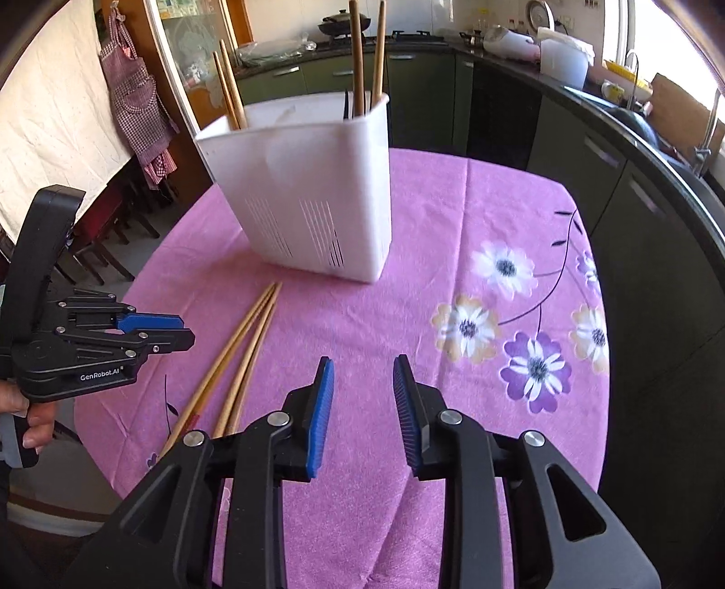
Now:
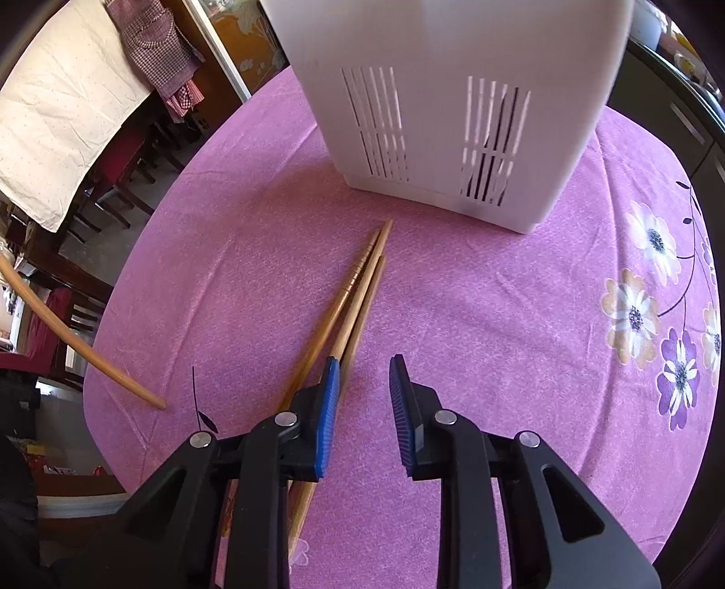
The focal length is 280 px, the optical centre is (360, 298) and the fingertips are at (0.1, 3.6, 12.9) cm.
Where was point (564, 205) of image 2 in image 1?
[409, 258]
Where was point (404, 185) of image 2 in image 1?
[292, 260]
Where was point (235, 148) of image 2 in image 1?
[198, 231]
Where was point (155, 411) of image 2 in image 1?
[135, 406]
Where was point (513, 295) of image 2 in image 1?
[357, 321]
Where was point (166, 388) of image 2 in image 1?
[145, 390]
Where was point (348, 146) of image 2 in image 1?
[257, 238]
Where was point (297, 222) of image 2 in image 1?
[234, 285]
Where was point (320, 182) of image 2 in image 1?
[249, 259]
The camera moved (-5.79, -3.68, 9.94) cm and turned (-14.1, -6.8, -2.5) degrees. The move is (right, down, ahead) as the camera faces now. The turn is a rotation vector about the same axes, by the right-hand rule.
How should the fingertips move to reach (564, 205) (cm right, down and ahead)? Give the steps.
Same point in image 1: (409, 258)
Lens distortion: too large to triangulate
Estimated depth ≈ 14.7 cm
Right of the camera ≈ 14.1 cm
Down from the camera ≈ -6.5 cm
From the fingertips = (right, down, depth) − fingertips = (14.1, -6.5, 14.7) − (0.1, 3.6, 12.9) = (14.0, -10.1, 1.8) cm
Would the fingertips close on that exact spot? no
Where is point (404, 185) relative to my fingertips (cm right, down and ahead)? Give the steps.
Same point in image 1: (292, 260)
Lens distortion: too large to triangulate
Estimated depth ≈ 15.5 cm
Right of the camera ≈ 2.6 cm
Down from the camera ≈ -6.8 cm
From the fingertips = (right, down, depth) − fingertips = (2.6, -6.8, 15.5) − (0.1, 3.6, 12.9) = (2.5, -10.4, 2.6) cm
Would the fingertips close on that exact spot? no
